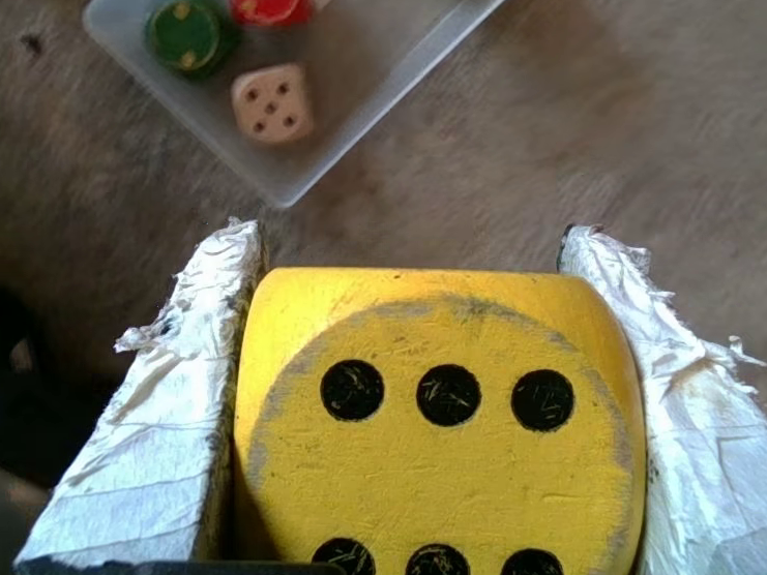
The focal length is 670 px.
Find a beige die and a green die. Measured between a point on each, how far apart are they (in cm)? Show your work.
Beige die: pixel (271, 104), depth ≈ 47.1 cm
Green die: pixel (194, 35), depth ≈ 44.7 cm
Gap in the image plane ≈ 6.4 cm
Depth gap = 47.1 - 44.7 = 2.4 cm
Total distance = sqrt(gap in the image plane^2 + depth gap^2) = sqrt(6.4^2 + 2.4^2) = 6.8 cm
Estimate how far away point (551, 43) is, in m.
0.493
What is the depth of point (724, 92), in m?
0.503
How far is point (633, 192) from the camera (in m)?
0.533
